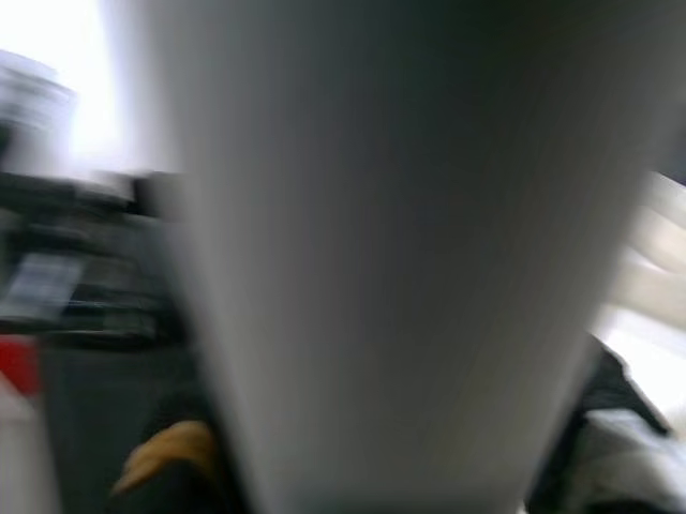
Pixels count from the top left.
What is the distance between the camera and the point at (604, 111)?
Roughly 2.0 inches from the viewpoint.

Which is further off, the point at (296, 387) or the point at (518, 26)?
The point at (296, 387) is deeper.

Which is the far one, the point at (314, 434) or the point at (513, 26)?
The point at (314, 434), by depth.

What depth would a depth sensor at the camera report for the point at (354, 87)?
Roughly 2.0 inches from the viewpoint.

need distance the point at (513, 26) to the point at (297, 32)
My estimate is 1.0 inches.

